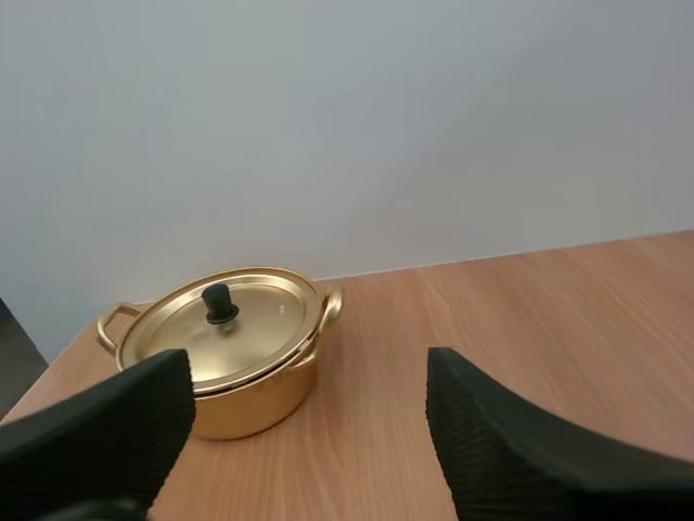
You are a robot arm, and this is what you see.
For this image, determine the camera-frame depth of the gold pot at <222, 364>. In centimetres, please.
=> 30.7 centimetres
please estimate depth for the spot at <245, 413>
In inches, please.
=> 12.2 inches
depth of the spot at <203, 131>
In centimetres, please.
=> 44.2 centimetres
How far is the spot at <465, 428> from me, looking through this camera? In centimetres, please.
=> 8.6 centimetres
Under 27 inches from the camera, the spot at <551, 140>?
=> Yes
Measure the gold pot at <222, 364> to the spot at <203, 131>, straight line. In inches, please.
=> 10.2 inches
